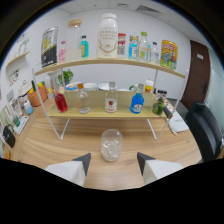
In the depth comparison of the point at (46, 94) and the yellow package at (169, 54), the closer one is the yellow package at (169, 54).
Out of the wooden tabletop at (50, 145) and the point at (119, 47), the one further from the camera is the point at (119, 47).
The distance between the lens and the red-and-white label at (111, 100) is 0.26 metres.
